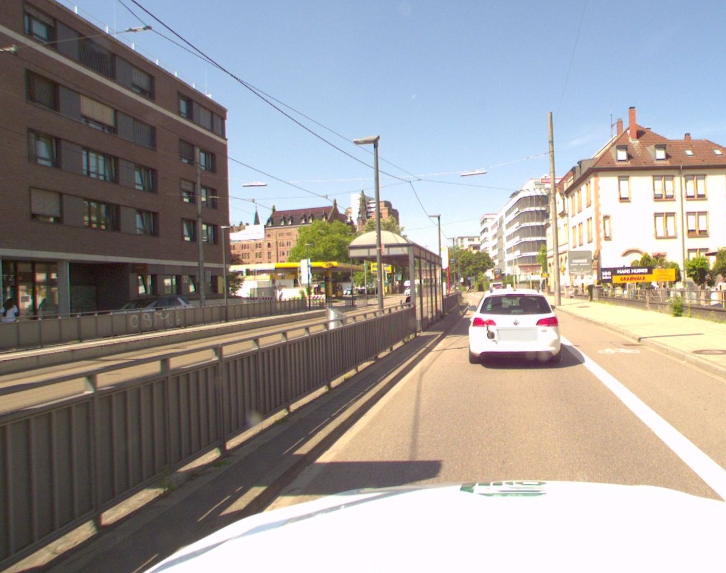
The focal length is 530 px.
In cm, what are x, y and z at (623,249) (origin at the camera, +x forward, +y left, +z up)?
(4280, -2289, 328)

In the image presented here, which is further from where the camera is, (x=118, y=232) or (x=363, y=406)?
(x=118, y=232)

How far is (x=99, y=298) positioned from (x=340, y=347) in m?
33.6

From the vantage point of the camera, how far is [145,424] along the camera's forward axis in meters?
4.17

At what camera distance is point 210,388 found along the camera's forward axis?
497 cm

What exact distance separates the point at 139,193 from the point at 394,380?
34.5m

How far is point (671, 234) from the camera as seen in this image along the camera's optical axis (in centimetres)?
4256

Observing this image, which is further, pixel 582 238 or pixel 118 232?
pixel 582 238

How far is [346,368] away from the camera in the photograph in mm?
8579

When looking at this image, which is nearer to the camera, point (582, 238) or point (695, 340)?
point (695, 340)

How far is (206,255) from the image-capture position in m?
46.3

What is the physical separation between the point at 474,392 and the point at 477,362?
87.3 inches

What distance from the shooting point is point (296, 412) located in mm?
6451

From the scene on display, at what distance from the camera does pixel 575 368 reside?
8837 mm

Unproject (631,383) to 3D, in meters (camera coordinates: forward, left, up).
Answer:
(7.17, -3.96, -1.44)

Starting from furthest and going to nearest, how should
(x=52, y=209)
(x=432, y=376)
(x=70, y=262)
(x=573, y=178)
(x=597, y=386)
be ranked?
(x=573, y=178)
(x=70, y=262)
(x=52, y=209)
(x=432, y=376)
(x=597, y=386)

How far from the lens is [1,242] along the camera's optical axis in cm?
2980

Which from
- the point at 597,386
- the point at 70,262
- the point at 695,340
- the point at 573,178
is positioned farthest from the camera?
the point at 573,178

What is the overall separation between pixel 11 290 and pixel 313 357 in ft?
101

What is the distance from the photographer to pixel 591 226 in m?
45.0

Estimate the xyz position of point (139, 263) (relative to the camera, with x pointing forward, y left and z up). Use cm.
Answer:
(3870, 1359, 147)

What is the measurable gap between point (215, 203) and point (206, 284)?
6.72 m

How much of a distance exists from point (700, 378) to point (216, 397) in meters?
6.74
